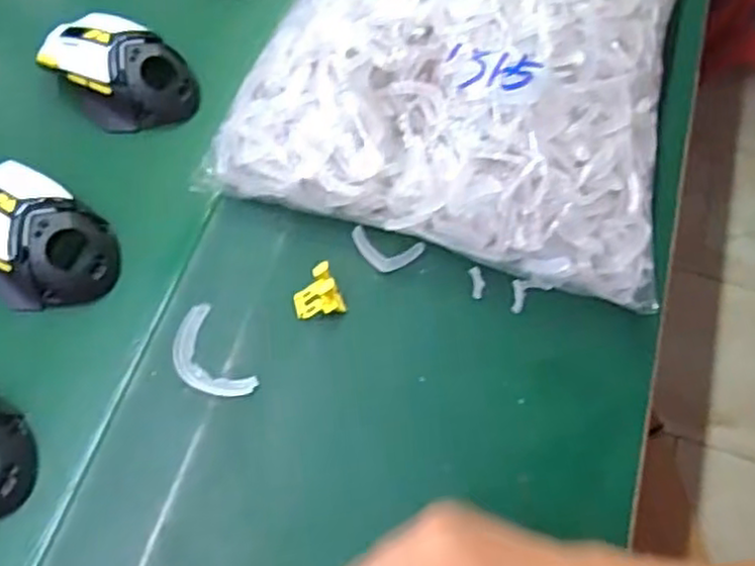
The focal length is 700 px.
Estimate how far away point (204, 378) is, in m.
0.422
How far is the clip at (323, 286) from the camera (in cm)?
43.1
